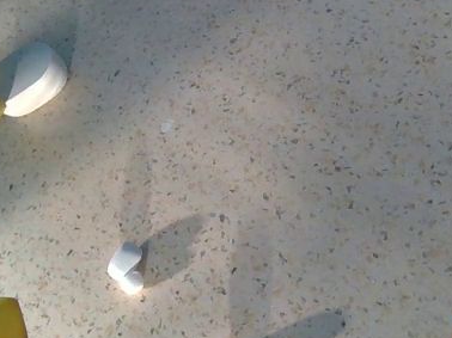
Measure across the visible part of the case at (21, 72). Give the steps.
Physical span: about 4.4 cm
Edge pixels: (7, 55), (45, 102)
Span in the image = sqrt((45 - 7)^2 + (102 - 55)^2) = 60 px
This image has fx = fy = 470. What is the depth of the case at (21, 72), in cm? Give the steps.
Distance = focal length * physical span / span in the image = 470 * 4.4 / 60 = 34.5 cm
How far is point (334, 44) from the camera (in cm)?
27.8
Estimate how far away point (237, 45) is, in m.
0.301
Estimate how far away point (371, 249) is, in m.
0.224
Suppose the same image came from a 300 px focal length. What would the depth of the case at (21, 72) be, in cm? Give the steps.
Distance = focal length * physical span / span in the image = 300 * 4.4 / 60 = 22.0 cm
